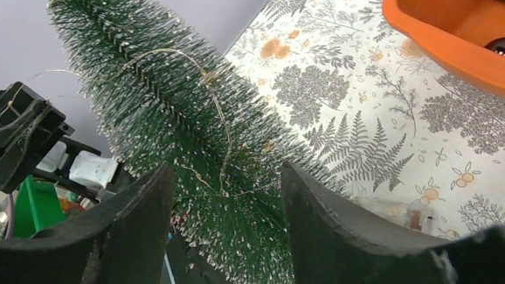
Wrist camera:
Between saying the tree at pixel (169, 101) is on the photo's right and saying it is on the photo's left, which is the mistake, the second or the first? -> the first
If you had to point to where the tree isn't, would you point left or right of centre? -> right
